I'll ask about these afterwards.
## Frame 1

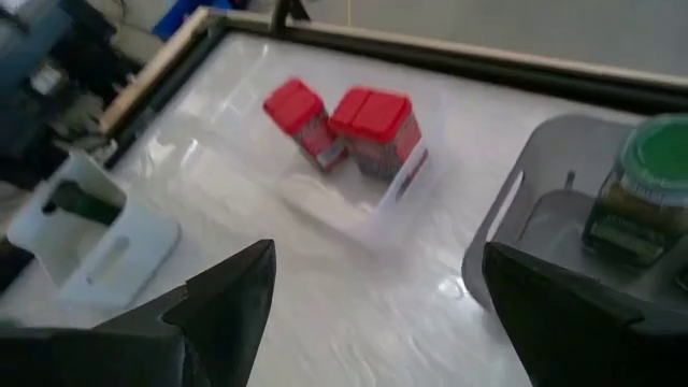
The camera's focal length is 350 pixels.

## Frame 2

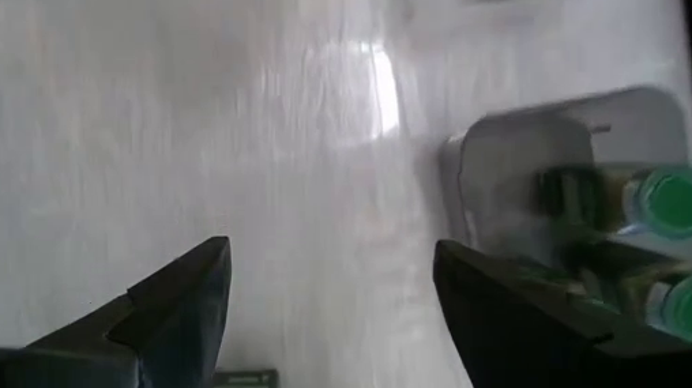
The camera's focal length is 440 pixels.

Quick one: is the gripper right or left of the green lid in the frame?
Left.

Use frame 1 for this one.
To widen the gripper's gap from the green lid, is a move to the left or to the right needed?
Left.

